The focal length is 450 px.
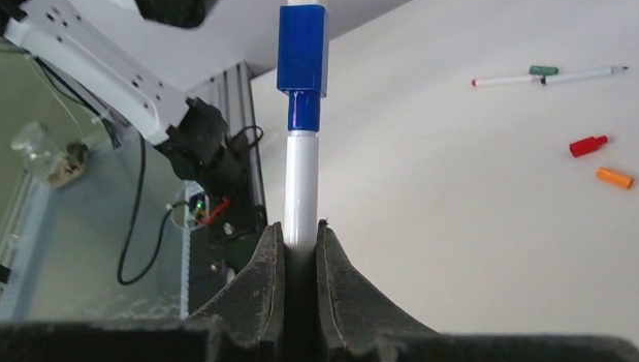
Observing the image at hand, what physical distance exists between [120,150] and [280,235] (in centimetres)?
83.0

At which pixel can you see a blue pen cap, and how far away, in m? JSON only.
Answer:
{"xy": [300, 50], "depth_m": 0.116}

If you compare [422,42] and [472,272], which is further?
[422,42]

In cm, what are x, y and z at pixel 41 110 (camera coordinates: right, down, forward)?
(-54.8, -14.0, 85.9)

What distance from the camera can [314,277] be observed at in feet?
0.321

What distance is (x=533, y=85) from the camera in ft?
1.795

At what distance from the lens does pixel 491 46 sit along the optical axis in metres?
0.617

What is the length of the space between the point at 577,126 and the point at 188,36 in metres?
0.647

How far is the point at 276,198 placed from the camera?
614mm

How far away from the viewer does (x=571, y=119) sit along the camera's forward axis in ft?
1.636

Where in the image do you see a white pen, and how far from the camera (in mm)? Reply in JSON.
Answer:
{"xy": [300, 184], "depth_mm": 122}

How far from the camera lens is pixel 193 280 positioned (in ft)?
1.904

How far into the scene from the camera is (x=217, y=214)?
2.052ft

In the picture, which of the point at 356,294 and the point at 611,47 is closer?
the point at 356,294

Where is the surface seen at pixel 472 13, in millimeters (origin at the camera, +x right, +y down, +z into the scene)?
(229, -250, 673)

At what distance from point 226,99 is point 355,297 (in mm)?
765

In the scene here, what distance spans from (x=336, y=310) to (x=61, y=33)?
0.501 meters

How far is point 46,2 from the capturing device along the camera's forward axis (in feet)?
1.485

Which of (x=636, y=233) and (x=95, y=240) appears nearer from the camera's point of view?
(x=636, y=233)
